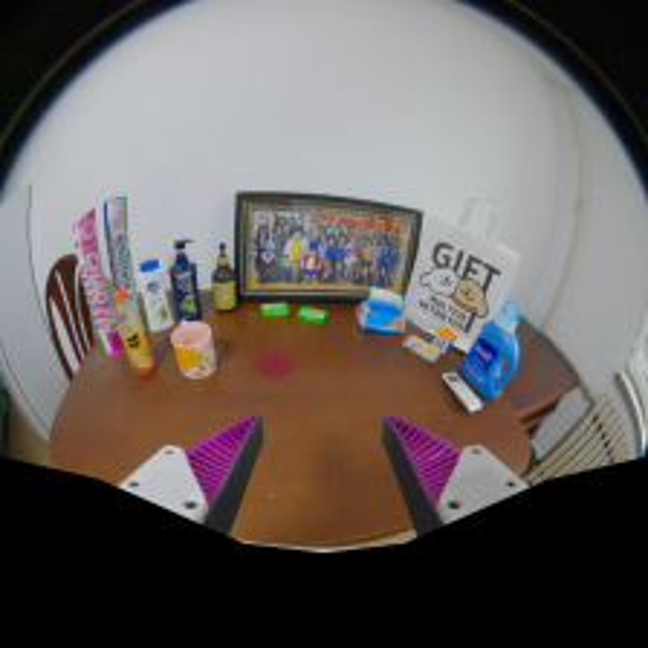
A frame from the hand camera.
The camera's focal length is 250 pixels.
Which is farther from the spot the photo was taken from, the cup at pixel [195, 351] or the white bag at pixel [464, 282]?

The white bag.

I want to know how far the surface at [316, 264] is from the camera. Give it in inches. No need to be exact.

About 32 inches.

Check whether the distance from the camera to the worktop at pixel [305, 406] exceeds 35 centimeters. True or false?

True.

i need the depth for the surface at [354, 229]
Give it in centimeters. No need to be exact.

About 78 centimeters.

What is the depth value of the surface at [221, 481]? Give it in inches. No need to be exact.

About 3 inches.

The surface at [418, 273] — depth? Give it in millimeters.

About 752 millimeters.

